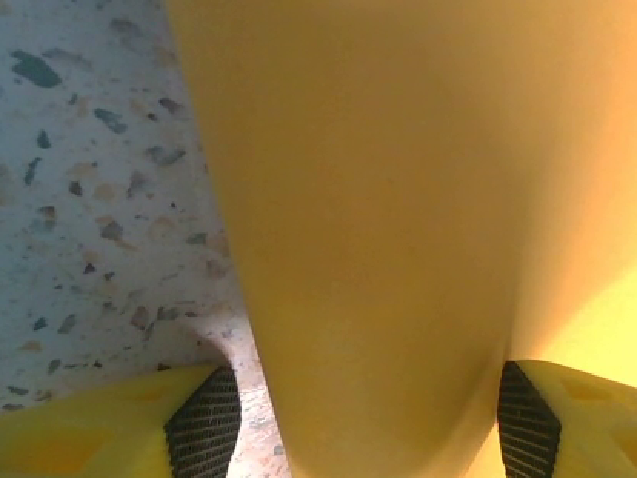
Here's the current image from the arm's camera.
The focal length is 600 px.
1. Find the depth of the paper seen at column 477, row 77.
approximately 8.0 centimeters
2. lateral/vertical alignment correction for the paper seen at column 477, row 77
1.5 centimeters to the right / 4.7 centimeters up
